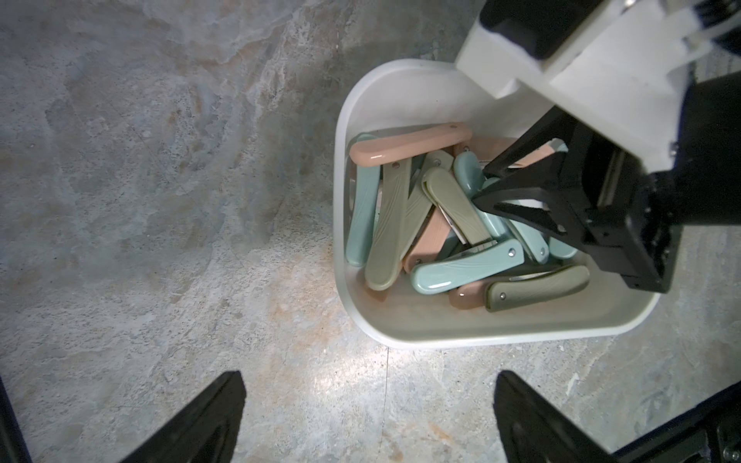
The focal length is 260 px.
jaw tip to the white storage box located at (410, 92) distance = 16 cm
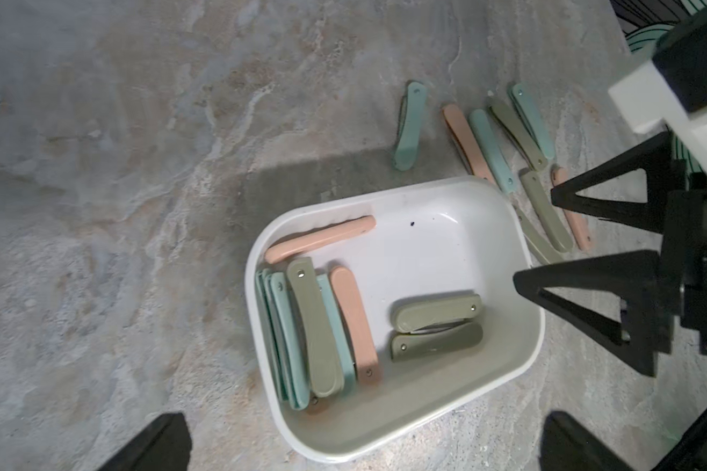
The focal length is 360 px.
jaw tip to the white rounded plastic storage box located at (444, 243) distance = 29 cm
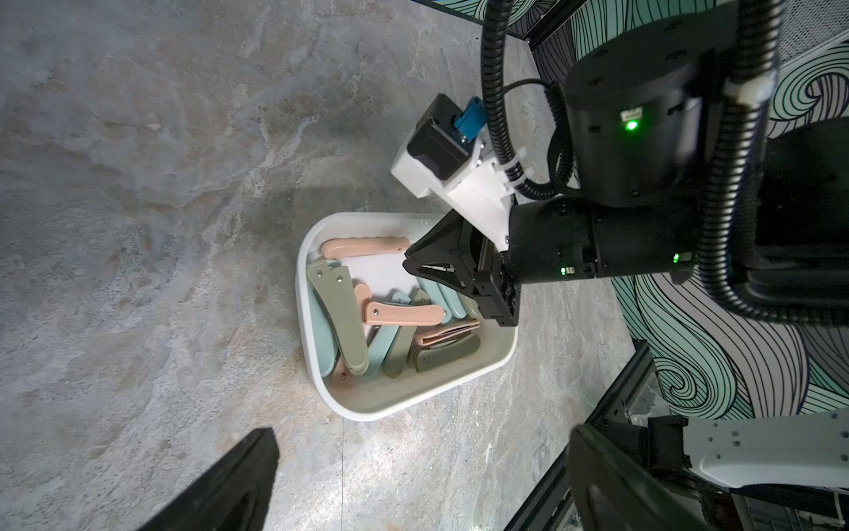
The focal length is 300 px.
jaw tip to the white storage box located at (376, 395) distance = 20 cm
